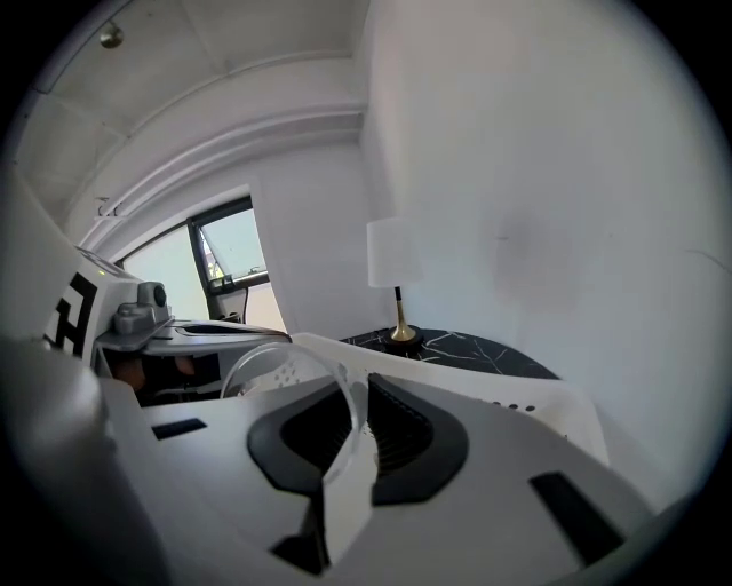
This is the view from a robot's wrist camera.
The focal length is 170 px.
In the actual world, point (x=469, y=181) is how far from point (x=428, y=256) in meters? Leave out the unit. 0.39
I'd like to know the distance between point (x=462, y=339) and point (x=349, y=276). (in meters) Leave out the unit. 1.27
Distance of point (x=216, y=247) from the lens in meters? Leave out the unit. 1.65
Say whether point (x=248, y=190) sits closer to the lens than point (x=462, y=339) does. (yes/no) No.
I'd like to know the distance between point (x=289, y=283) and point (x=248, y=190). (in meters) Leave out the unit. 1.02
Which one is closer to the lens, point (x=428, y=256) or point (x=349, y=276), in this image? point (x=428, y=256)
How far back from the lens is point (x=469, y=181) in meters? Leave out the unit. 0.41
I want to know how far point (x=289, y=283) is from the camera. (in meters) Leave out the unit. 1.55
